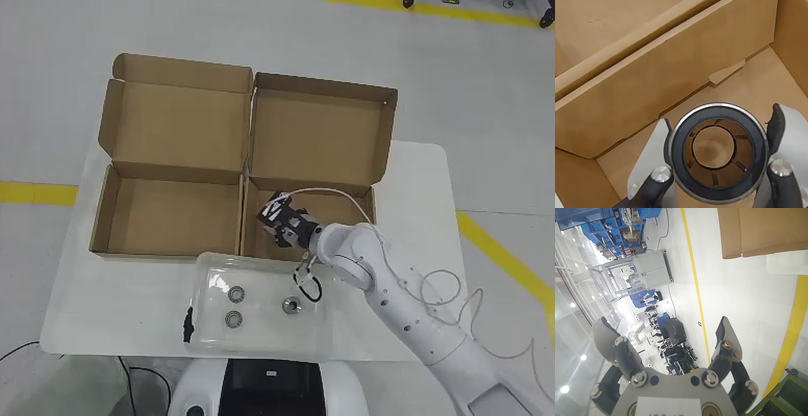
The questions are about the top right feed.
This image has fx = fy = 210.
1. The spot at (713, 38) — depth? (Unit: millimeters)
Approximately 156 mm.
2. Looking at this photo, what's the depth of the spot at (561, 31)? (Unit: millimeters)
Approximately 227 mm.
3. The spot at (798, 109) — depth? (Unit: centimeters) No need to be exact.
Approximately 19 cm.
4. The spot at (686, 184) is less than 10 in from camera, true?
Yes.
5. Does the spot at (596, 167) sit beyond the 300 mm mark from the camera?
No.
